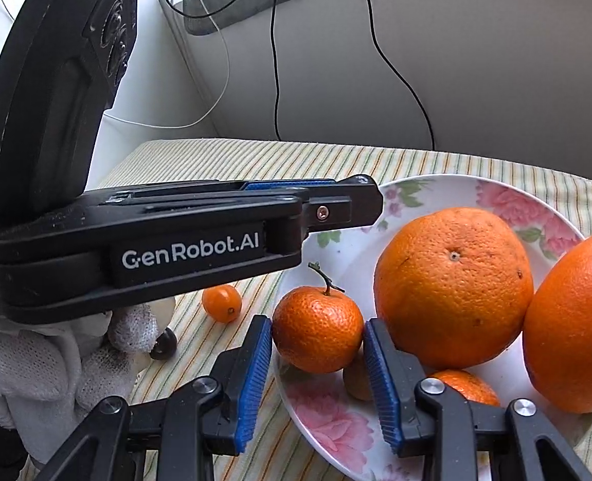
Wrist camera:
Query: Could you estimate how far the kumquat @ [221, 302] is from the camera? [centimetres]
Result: 18.6 cm, roughly.
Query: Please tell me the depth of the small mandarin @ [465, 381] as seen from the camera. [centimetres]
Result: It's about 9.6 cm away.
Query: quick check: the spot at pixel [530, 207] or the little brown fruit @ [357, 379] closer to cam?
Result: I'd say the little brown fruit @ [357, 379].
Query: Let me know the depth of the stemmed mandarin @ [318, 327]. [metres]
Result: The stemmed mandarin @ [318, 327] sits about 0.111 m away.
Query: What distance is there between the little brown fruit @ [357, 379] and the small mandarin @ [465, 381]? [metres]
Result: About 0.045 m, straight-line.
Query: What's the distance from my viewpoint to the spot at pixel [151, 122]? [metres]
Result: About 0.480 m from the camera.
